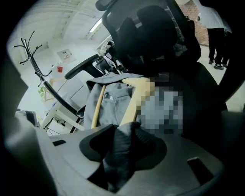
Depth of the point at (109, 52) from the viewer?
~1.182 m
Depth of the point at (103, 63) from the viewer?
~1.791 m
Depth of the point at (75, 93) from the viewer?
~1.106 m
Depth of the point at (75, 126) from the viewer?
~0.794 m
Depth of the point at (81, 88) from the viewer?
~1.258 m
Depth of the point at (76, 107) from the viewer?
~1.179 m
